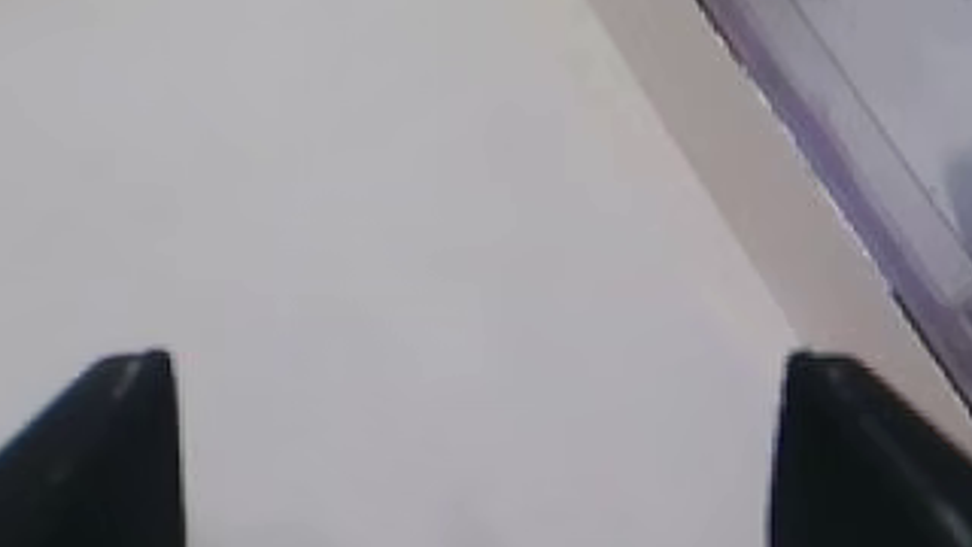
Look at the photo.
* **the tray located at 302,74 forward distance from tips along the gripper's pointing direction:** 19.9 centimetres
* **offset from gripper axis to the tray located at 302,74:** Left by 3.6 centimetres, down by 4.9 centimetres
